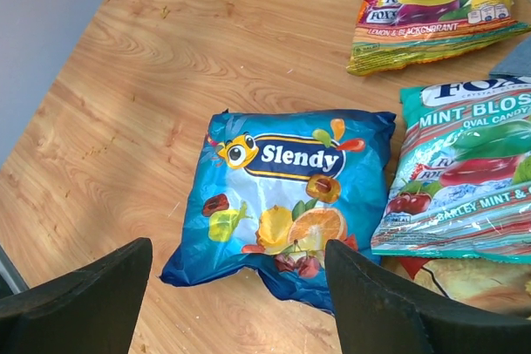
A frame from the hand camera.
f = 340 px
### How far do the arm's fingertips sit from the orange-green packet near x=428, y=26 (centimetres)?
around 25 centimetres

### In image terms, is the mint packet near x=467, y=166 left of the end effector?
no

### How far are the fingers' ends from the blue packet near x=284, y=207 (centimetres)?
around 13 centimetres

